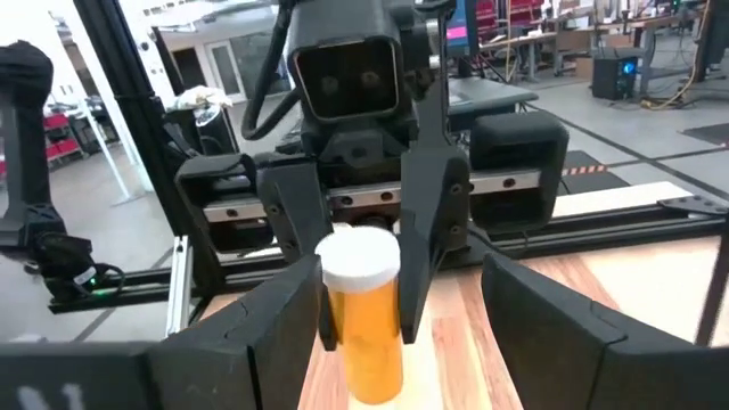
1. What's the planar correction from the current tool axis to the small orange bottle at 358,251? I need it in m. Format: JSON Use signs: + is right and down.
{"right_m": -0.014, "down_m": -0.002}
2. How far is it, along the gripper's heading, from the fingertips to the small orange bottle at 358,251? I need it in m. Format: JSON
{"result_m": 0.007}
